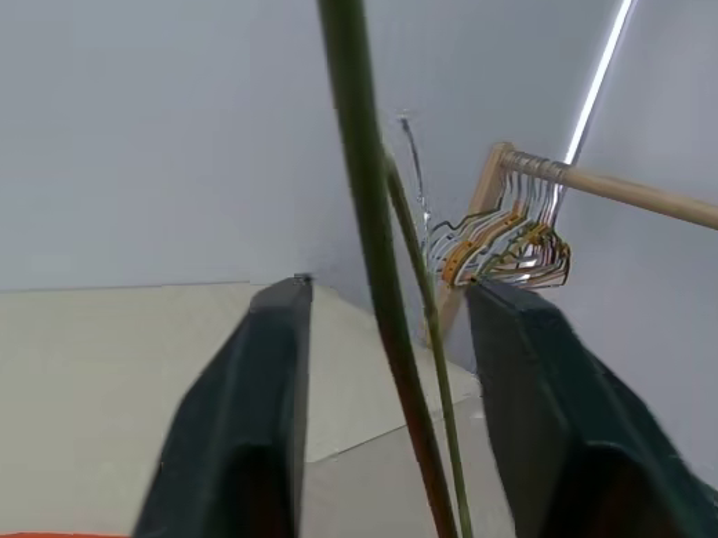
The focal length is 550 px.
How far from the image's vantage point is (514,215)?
862 millimetres

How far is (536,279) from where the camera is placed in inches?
36.03

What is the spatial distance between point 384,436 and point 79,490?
0.966 feet

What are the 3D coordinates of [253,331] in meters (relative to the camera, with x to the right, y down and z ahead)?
(-0.015, 0.009, 0.076)

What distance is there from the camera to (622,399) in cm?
7.2

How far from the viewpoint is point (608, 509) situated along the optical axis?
73mm

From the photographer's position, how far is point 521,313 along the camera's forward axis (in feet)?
0.263

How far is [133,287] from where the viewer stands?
76.8 centimetres

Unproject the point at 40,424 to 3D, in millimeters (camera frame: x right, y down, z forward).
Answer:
(-260, 127, 435)

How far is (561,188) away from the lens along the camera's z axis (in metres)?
0.852

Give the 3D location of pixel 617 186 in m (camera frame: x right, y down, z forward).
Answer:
(0.364, -0.116, 0.778)

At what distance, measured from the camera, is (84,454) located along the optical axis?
41.6 cm

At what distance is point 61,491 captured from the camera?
37.3 cm
